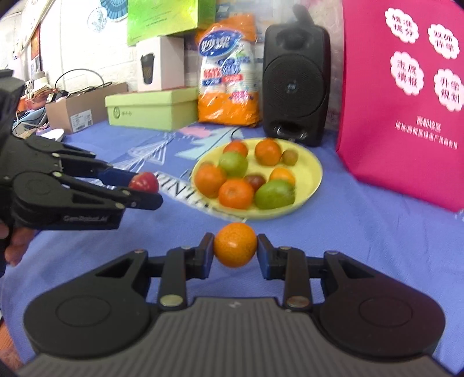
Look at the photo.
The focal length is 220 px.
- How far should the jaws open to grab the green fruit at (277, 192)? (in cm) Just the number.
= 3.2
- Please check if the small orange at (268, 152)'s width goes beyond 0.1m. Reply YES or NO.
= NO.
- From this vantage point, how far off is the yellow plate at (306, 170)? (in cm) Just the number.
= 31.0
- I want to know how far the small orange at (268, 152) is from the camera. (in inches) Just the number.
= 12.6
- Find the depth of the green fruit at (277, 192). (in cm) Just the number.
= 23.4
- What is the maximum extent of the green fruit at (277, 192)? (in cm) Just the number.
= 4.6
